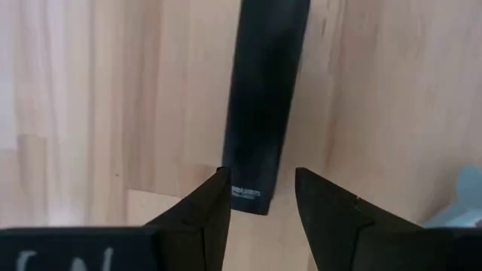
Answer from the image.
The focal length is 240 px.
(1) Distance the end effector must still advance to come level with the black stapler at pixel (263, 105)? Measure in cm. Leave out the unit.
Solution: 1.8
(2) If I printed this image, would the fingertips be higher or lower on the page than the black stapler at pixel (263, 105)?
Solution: lower
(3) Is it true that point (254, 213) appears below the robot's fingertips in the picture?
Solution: yes
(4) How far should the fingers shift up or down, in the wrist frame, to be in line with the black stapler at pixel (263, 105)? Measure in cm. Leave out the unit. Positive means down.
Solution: -3.0
